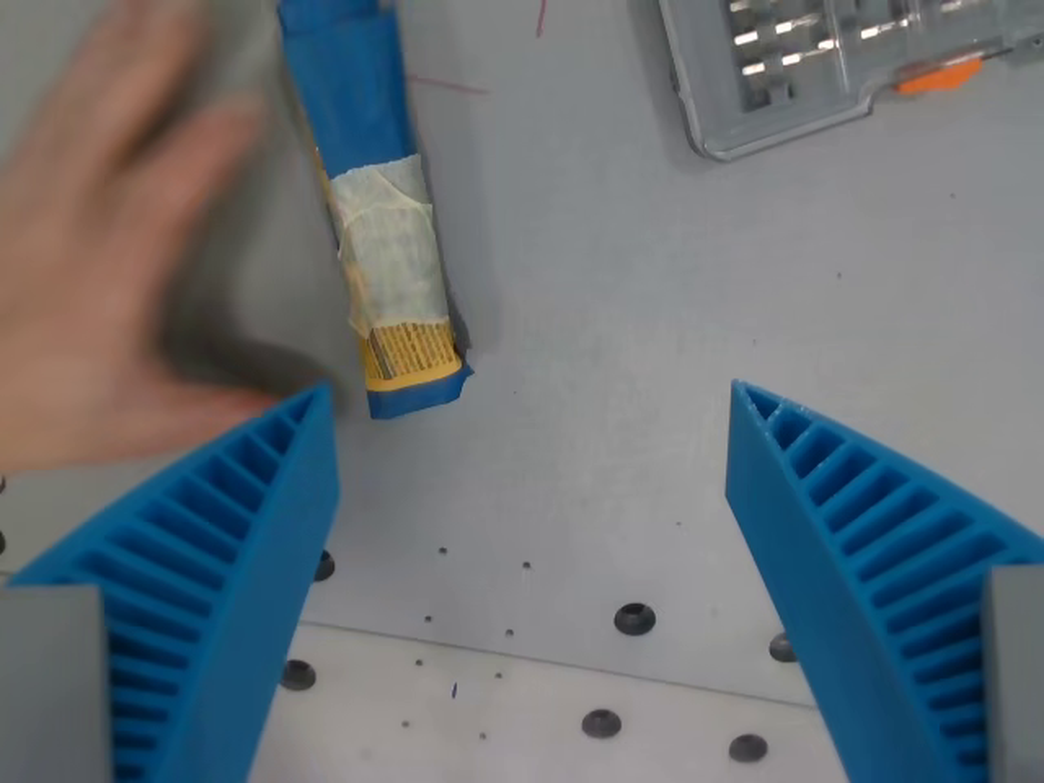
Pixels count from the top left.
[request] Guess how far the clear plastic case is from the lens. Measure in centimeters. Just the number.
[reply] 32.0
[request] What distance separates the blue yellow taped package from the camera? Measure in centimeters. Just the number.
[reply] 30.0
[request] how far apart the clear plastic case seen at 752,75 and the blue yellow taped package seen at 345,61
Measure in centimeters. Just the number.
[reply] 12.9
